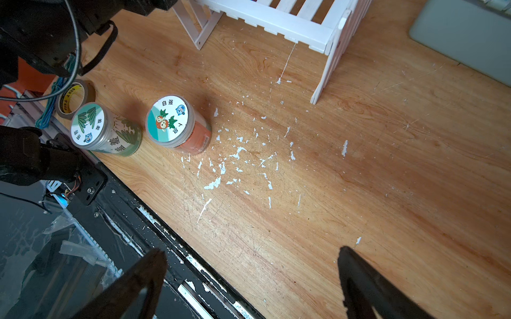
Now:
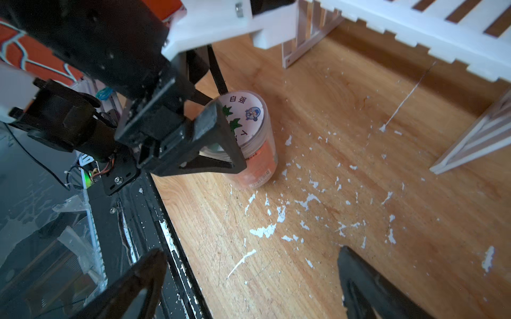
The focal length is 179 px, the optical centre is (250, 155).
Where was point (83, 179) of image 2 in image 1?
[59, 201]
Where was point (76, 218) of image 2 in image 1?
[68, 232]
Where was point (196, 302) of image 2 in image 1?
[181, 246]
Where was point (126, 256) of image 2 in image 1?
[120, 240]
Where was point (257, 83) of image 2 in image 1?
[180, 70]
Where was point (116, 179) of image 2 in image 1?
[89, 190]
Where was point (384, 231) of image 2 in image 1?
[288, 154]
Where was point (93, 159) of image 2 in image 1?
[60, 183]
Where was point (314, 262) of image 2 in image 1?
[249, 190]
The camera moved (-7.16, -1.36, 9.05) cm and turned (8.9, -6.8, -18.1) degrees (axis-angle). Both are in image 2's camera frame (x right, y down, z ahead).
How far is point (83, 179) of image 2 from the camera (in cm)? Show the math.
In image 1: (59, 201)
Lens distortion: small
With the camera's turn undone = (59, 201) rotated by (-8.9, 6.8, 18.1) degrees = (87, 170)
Disparity in y = 170 - 179 = -9 px, too small to triangulate
Depth by eye ≈ 36.7 cm
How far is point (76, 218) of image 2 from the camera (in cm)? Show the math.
In image 1: (68, 232)
Lens distortion: small, but non-square pixels can throw off triangulation
Depth by eye ≈ 33.1 cm
